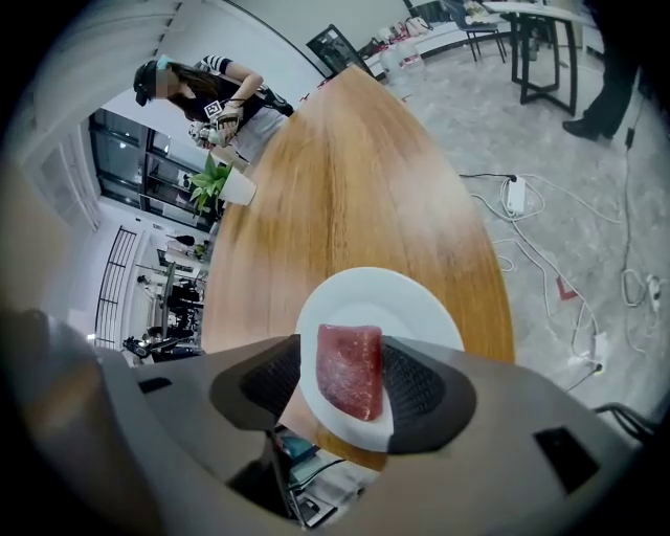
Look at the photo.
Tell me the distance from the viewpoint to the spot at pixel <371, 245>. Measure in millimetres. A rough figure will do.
147 mm

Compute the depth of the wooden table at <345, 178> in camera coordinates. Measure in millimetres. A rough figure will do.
192 mm

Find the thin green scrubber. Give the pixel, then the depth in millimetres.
This photo doesn't show any thin green scrubber.

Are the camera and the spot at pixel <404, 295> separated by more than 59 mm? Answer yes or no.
Yes

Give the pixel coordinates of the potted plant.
<214, 180>

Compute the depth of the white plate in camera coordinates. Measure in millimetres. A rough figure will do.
115 mm

